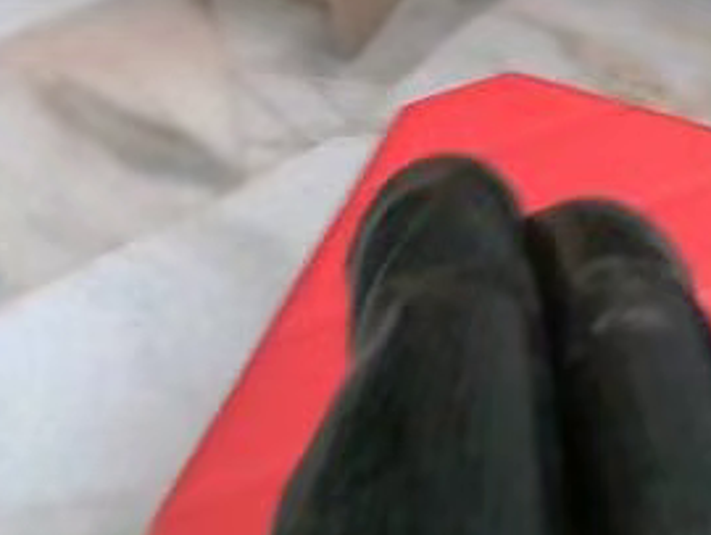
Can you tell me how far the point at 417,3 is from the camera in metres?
1.116

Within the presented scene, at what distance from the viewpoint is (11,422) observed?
89.2 centimetres

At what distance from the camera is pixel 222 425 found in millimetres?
358

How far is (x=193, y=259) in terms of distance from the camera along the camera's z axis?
0.960 metres

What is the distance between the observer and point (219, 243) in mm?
966

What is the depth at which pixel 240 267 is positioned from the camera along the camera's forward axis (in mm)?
949

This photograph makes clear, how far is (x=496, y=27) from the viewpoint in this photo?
1.083 meters

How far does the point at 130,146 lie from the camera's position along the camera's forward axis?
3.417 ft

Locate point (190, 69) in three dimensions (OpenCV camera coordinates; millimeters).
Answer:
(-167, -203, 1093)

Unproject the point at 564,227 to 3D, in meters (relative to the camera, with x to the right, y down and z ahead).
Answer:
(0.017, -0.003, 0.087)

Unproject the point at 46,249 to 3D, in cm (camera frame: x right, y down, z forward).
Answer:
(-27.5, -1.9, 98.4)

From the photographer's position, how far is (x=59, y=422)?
34.89 inches

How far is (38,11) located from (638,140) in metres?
0.911
